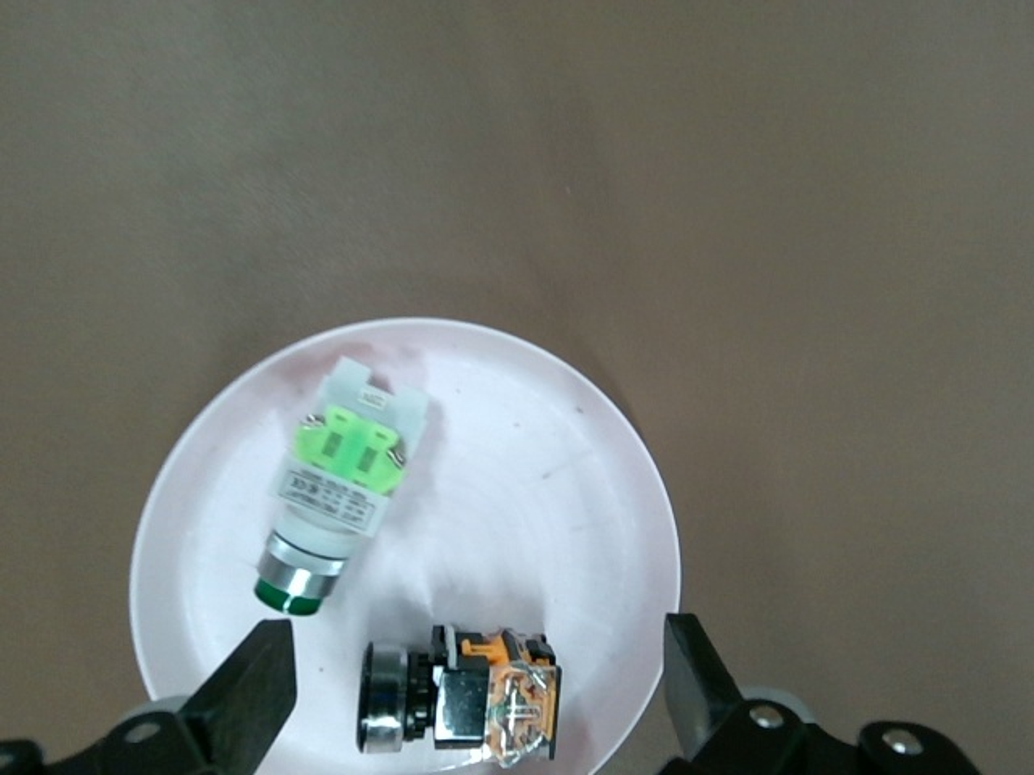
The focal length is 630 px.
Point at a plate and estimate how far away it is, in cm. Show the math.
Position in the image: (529, 520)
Edge pixels: (134, 546), (677, 546)
Apparent size = 677 - 134 = 543 px
Actual size ≈ 18.3 cm
Distance = focal length * actual size / apparent size = 630 * 18.3 / 543 = 21.2 cm
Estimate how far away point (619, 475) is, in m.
0.232
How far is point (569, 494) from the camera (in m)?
0.234
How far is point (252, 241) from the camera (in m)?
0.219
